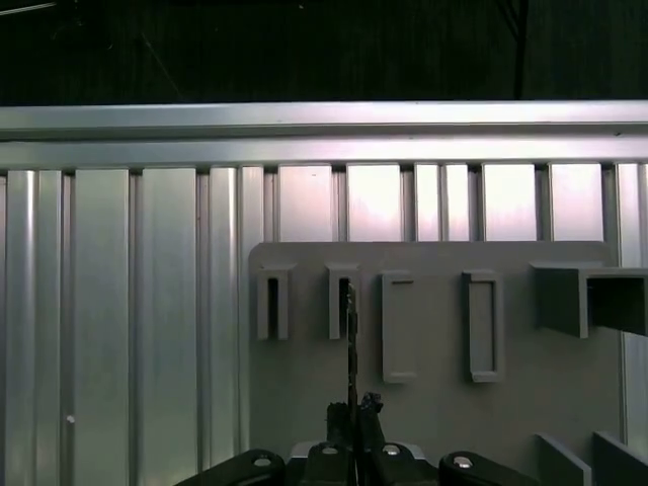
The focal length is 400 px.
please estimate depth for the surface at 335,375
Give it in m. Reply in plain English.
The range from the camera to the surface at 335,375 is 0.223 m.

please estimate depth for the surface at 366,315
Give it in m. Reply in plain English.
The range from the camera to the surface at 366,315 is 0.223 m.

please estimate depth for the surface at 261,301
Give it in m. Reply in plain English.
The range from the camera to the surface at 261,301 is 0.201 m.

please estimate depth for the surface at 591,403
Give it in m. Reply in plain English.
The range from the camera to the surface at 591,403 is 0.223 m.

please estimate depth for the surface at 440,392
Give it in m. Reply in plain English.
The range from the camera to the surface at 440,392 is 0.222 m.

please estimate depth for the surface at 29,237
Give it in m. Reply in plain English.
The range from the camera to the surface at 29,237 is 0.229 m.

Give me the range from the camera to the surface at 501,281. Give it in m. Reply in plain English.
From where the picture was taken, the surface at 501,281 is about 0.214 m away.

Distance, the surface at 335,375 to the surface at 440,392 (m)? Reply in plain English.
distance from the surface at 335,375 to the surface at 440,392 is roughly 0.059 m

